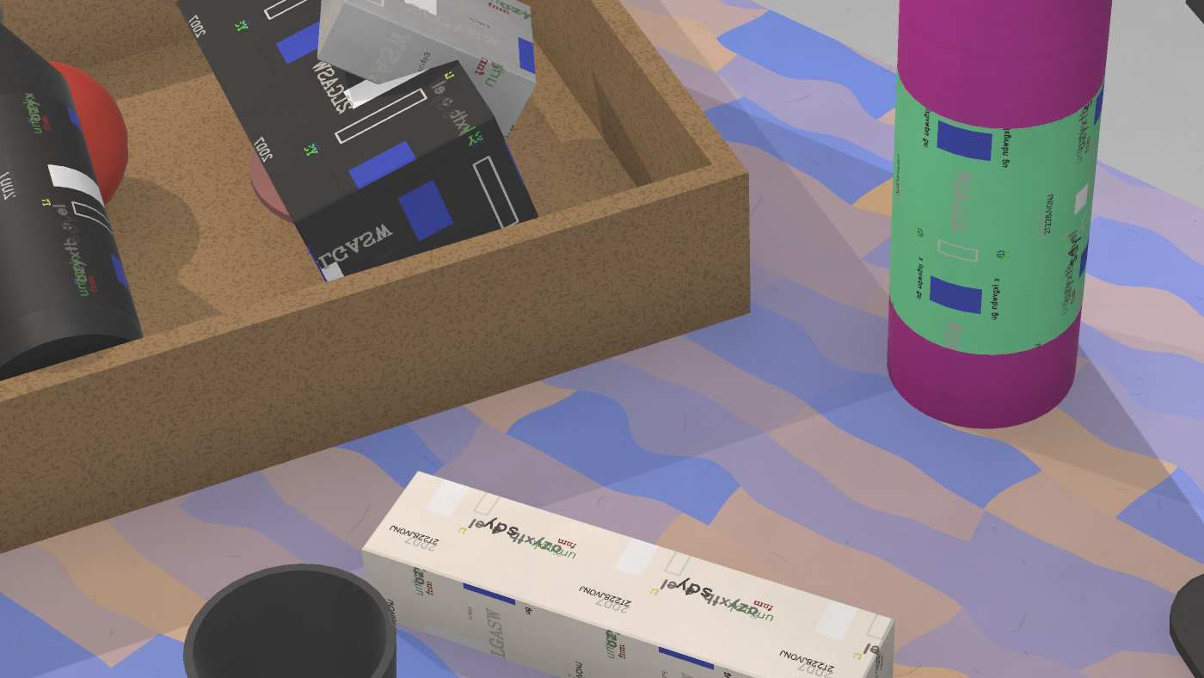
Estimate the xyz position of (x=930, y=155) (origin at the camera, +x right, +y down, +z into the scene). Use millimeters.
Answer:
(120, -67, 984)

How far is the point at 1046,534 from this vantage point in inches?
40.13

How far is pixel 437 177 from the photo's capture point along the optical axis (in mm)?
1088

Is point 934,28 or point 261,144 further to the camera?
point 261,144

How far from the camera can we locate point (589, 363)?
1.101 m

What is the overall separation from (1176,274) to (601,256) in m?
0.248

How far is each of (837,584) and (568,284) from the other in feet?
0.540

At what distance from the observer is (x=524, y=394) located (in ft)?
3.575

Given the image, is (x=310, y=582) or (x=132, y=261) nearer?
(x=310, y=582)

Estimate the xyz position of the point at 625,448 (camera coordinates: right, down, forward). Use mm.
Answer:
(9, 43, 1064)

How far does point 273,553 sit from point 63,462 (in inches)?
3.42

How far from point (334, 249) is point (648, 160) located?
0.487 ft

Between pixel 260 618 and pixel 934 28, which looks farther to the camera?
pixel 934 28

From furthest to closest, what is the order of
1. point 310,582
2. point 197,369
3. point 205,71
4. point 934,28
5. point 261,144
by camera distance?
point 205,71 → point 261,144 → point 197,369 → point 934,28 → point 310,582

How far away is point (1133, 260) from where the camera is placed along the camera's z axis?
1133 mm

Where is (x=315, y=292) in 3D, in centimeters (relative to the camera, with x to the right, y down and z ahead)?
(-11.0, -1.8, 102.8)

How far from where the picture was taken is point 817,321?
3.655 ft

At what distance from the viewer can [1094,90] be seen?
0.971 metres

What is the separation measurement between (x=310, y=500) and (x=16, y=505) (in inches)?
4.41

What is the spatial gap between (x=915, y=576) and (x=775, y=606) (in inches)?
3.17

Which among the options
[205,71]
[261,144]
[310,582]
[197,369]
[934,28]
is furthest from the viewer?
[205,71]

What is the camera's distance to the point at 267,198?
3.869ft

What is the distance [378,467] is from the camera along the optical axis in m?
1.062
